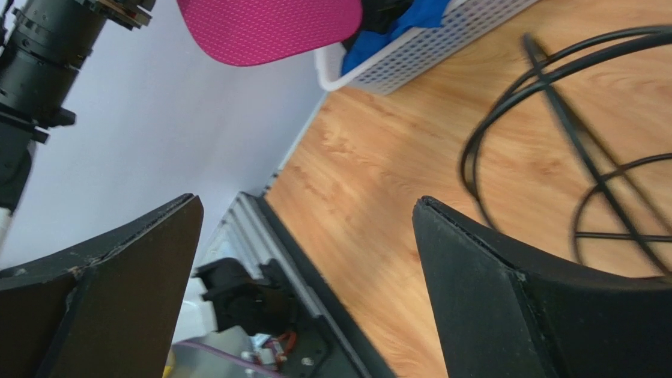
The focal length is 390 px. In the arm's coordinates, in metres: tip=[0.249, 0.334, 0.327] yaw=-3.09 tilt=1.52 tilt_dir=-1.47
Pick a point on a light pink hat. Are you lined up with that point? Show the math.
Light pink hat: pixel (269, 1)
Where the gripper would land, going straight down: (576, 328)
Offset right in the image ≈ -0.074 m
Offset up in the image ≈ 0.247 m
Image right, in the arm's axes = (cos(yaw), sin(yaw)) = (cos(-3.09), sin(-3.09)) = (-0.999, -0.052)
Image up, in the arm's axes = (-sin(yaw), cos(yaw)) = (0.052, -0.999)
Move = offset right × image right + offset up × image up = -0.074 × (-0.999, -0.052) + 0.247 × (0.052, -0.999) = (0.087, -0.243) m
New position = tip + move = (0.249, 0.334) + (0.087, -0.243) = (0.336, 0.091) m
Distance to move = √(0.087² + (-0.243)²) = 0.258 m
Lined up (within 0.02 m)? 0.258 ≥ 0.02, so no
